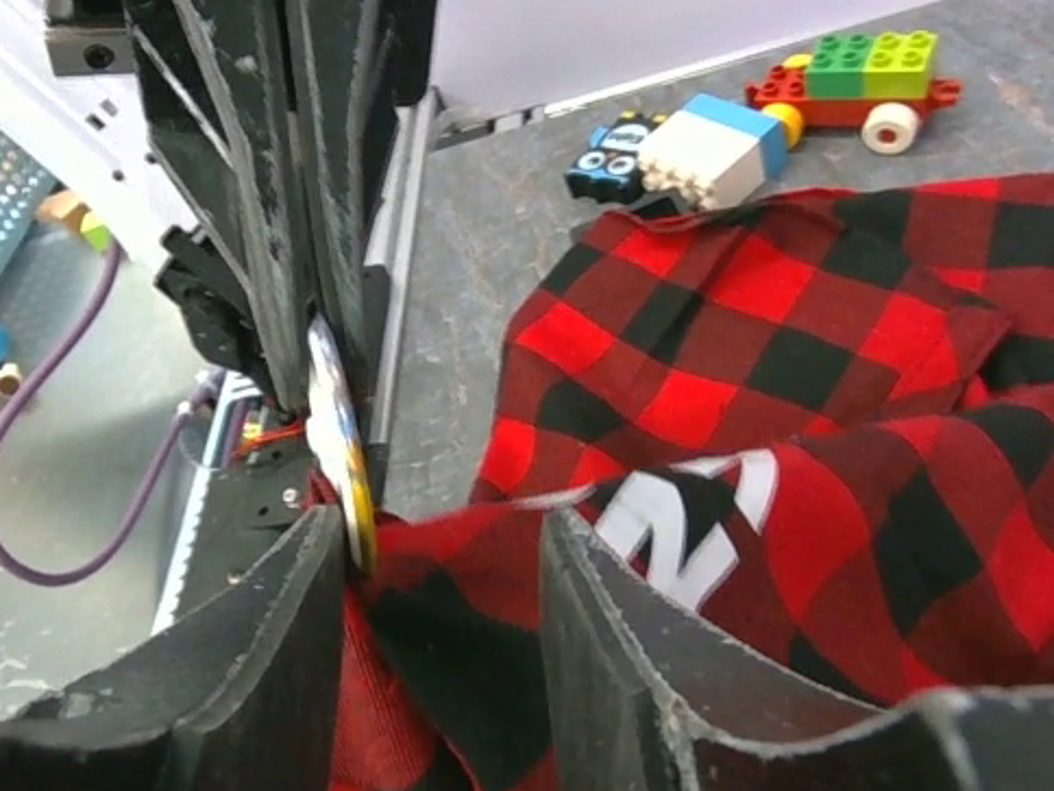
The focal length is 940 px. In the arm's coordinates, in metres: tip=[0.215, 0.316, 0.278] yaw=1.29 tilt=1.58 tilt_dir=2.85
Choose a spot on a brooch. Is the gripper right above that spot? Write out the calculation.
Brooch: at (340, 441)
Going straight down, the gripper lands at: (464, 555)
Offset right in the image ≈ -0.010 m
Offset up in the image ≈ 0.006 m
Image right, in the arm's axes = (cos(yaw), sin(yaw)) = (cos(1.29), sin(1.29)) = (0.277, 0.961)
Image up, in the arm's axes = (-sin(yaw), cos(yaw)) = (-0.961, 0.277)
Move = offset right * image right + offset up * image up = -0.010 * (0.277, 0.961) + 0.006 * (-0.961, 0.277) = (-0.009, -0.008) m
New position = tip + move = (0.215, 0.316) + (-0.009, -0.008) = (0.206, 0.308) m
Distance to move = sqrt((-0.009)^2 + (-0.008)^2) = 0.012 m
Lined up (within 0.02 m)? 0.012 < 0.02, so yes
